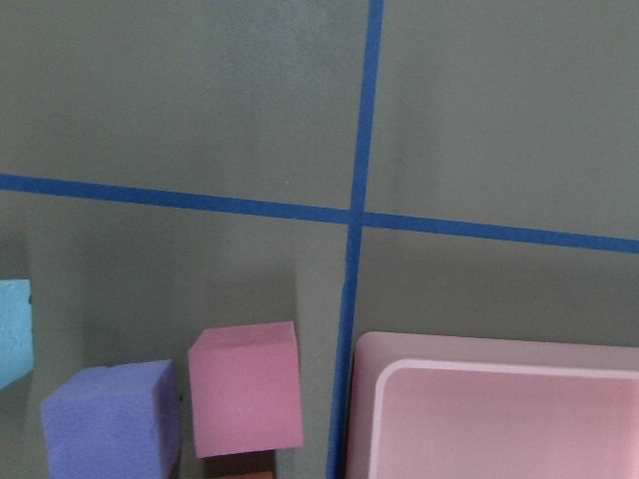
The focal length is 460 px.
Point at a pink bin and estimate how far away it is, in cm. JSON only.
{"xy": [446, 408], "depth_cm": 32.1}
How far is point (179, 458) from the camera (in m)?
0.317
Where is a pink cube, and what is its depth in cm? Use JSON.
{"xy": [243, 366], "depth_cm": 25.9}
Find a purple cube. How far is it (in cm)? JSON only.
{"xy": [112, 419], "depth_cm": 24.0}
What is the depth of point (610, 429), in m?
0.325
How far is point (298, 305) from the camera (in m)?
0.319
